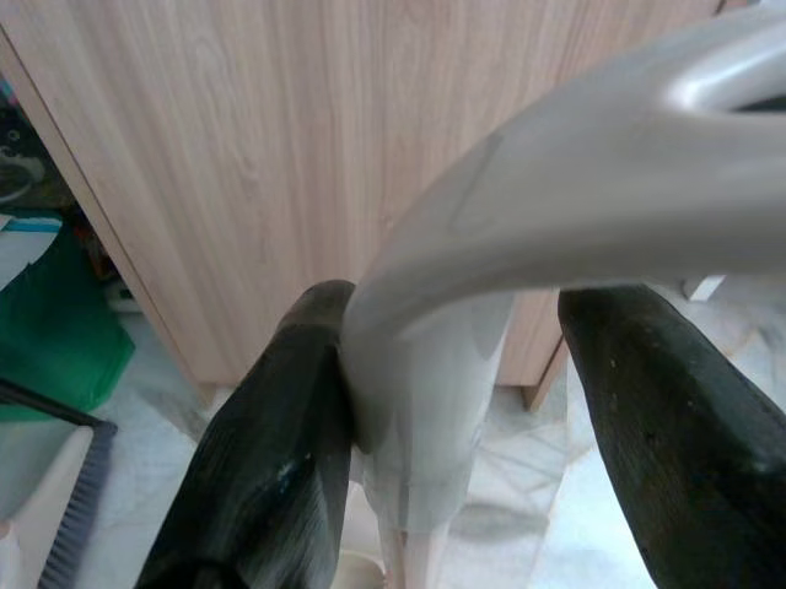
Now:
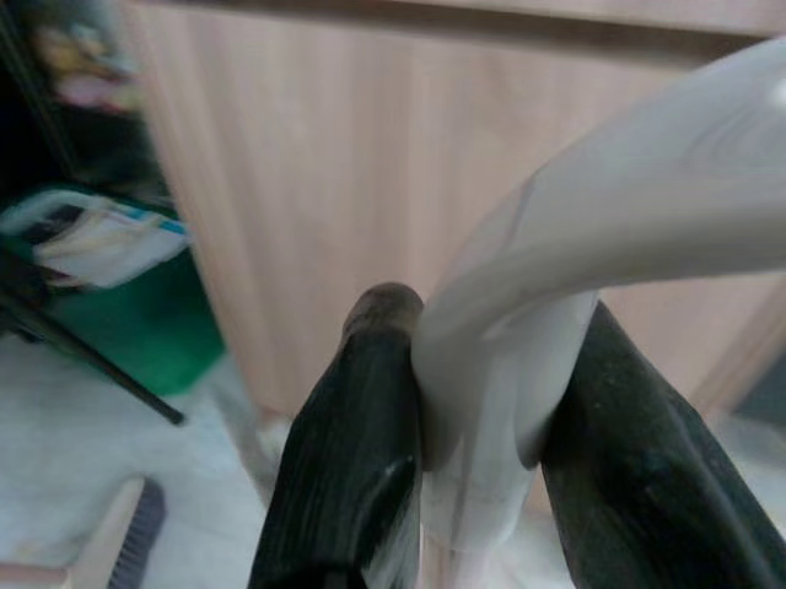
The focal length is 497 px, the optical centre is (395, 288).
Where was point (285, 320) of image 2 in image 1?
[236, 281]
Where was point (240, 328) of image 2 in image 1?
[182, 302]
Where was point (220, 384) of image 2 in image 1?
[143, 381]
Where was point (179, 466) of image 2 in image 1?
[128, 473]
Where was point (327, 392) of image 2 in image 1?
on the gripper
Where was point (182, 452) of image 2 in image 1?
[125, 458]
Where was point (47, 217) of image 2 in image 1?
out of view
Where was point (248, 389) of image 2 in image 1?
[194, 369]
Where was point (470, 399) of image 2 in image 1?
on the gripper
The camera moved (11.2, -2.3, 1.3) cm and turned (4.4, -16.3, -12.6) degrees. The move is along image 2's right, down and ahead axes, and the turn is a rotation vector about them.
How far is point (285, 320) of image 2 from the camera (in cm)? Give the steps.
Match in image 1: (236, 281)
Lens distortion: small
Without the rotation = (236, 281) rotated by (-4.4, 16.3, 12.6) degrees = (382, 301)
Shift in x = 382 − 285 = 97 px
Pixels from centre = 382 − 395 = -13 px
Depth = (focal length × move right − pixels from centre × move ahead) / shift = (497 × 11.2 − (-13) × 1.3) / 97 = (5566.4 − (-16.9)) / 97 = 5583.3 / 97 = 57.6 cm
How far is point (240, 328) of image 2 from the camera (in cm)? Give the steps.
Match in image 1: (182, 302)
Lens distortion: small
Without the rotation = (182, 302) rotated by (-4.4, 16.3, 12.6) degrees = (332, 309)
Shift in x = 332 − 240 = 92 px
Pixels from centre = 332 − 395 = -63 px
Depth = (focal length × move right − pixels from centre × move ahead) / shift = (497 × 11.2 − (-63) × 1.3) / 92 = (5566.4 − (-81.9)) / 92 = 5648.3 / 92 = 61.4 cm
